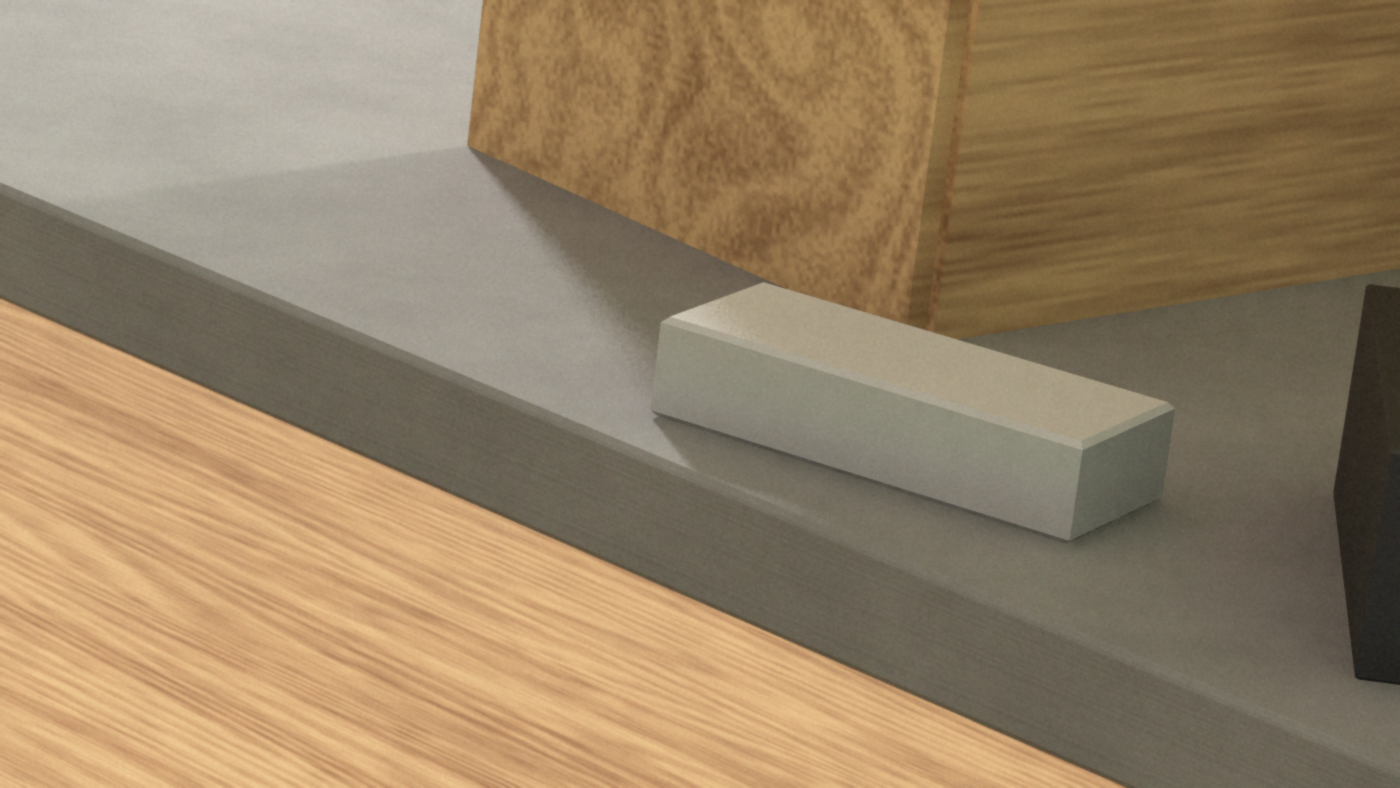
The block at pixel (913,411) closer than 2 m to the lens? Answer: yep
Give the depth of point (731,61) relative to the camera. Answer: about 1.51 m
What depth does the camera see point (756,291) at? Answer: about 1.41 m
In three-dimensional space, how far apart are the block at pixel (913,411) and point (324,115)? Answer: about 0.30 m
